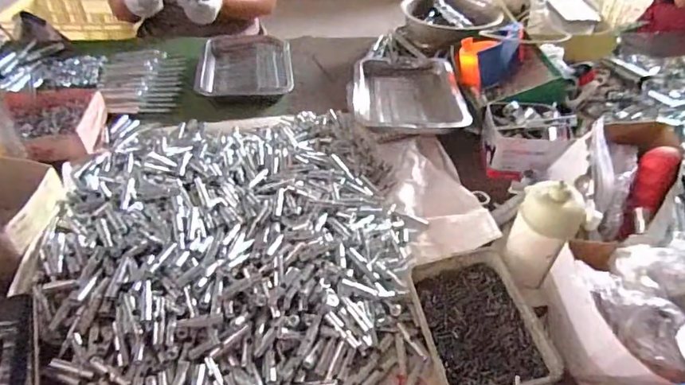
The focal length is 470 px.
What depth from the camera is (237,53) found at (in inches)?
40.83

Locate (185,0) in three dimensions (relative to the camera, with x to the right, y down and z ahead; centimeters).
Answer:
(-37.6, -45.9, 112.0)

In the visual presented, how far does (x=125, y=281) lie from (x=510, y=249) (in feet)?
1.558

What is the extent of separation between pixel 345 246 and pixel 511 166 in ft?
1.069

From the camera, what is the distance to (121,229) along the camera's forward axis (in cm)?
59.1

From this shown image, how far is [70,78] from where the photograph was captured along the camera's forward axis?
38.65 inches

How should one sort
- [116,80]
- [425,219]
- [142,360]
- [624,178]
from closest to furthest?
[142,360]
[624,178]
[425,219]
[116,80]

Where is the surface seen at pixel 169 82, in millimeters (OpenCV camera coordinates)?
(-355, -226, 960)

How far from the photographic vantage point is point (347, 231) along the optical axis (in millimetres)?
610

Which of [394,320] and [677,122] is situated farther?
[677,122]

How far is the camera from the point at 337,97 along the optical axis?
0.954 m

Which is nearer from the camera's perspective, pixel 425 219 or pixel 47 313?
pixel 47 313

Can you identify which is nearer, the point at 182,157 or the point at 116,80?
the point at 182,157

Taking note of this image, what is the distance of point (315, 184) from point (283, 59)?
44.2 centimetres

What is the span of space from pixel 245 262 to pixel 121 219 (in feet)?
0.581

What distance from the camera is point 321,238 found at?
1.945ft

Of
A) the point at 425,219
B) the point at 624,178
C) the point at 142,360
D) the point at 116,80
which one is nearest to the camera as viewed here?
the point at 142,360

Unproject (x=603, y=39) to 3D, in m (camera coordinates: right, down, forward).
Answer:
(0.522, -0.307, 0.938)

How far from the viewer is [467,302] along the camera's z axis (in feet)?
1.838

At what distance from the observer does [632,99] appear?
2.593 feet

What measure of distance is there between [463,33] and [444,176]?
39.1 cm

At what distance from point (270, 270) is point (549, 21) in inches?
32.79

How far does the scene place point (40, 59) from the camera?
103.1 centimetres
